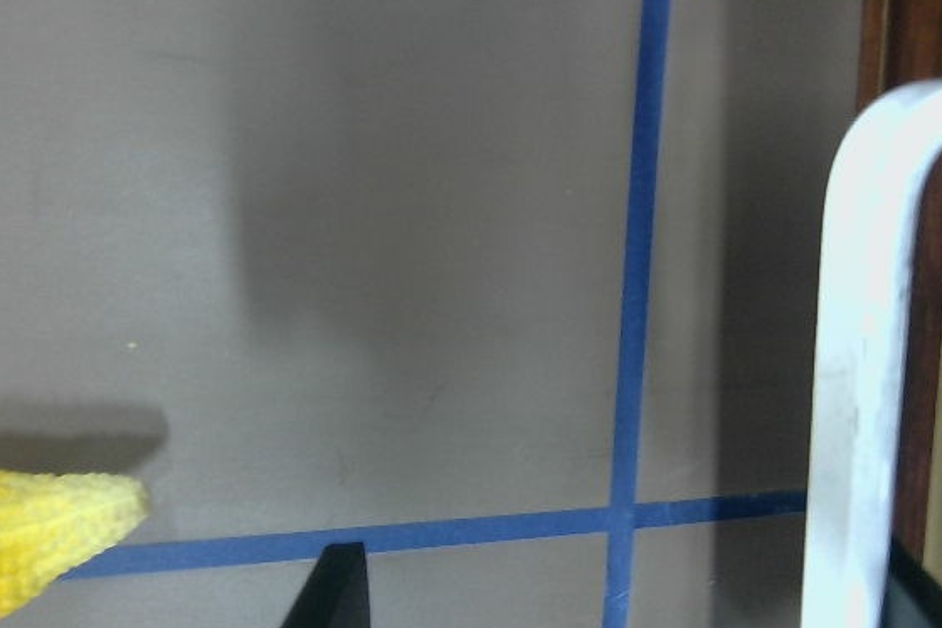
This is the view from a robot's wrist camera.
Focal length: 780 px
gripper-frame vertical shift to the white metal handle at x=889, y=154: up 8 centimetres
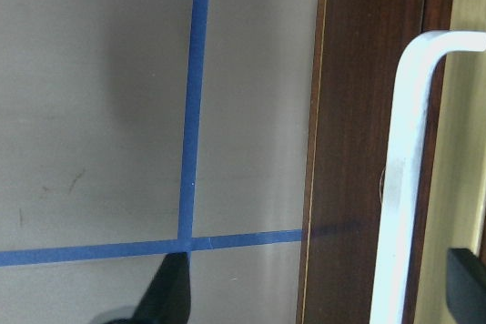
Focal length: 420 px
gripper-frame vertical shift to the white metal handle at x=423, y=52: up 8 centimetres
